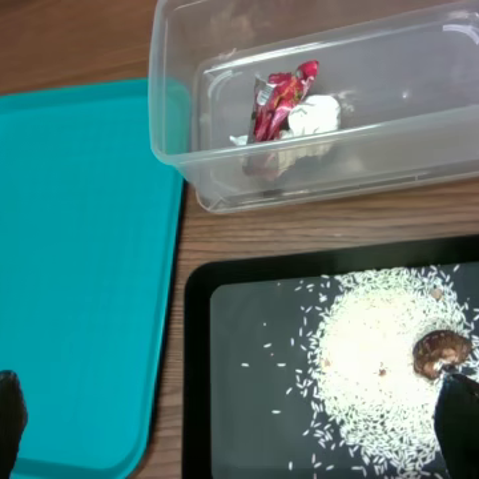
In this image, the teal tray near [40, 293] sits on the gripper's left.
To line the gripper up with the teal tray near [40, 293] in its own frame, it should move 19.6 cm to the left and 16.6 cm down.
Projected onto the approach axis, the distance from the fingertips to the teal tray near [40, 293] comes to 30.8 cm.
